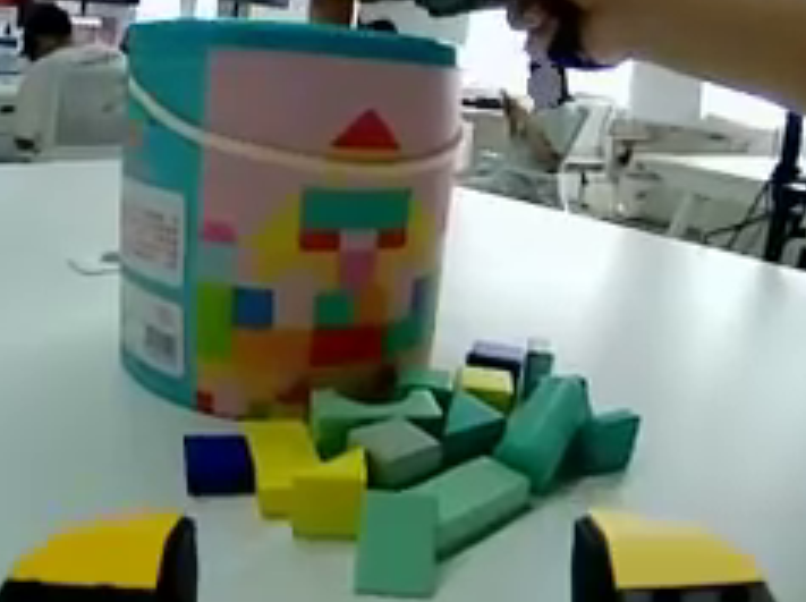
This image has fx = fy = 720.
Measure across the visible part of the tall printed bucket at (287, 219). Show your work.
Real size: about 17.8 cm
Edge pixels: (119, 212), (448, 228)
Size in pixels = sqrt((448 - 119)^2 + (228 - 212)^2) = 329 px
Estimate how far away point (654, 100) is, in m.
4.79
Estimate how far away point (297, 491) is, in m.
0.27
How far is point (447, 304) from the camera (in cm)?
59.1
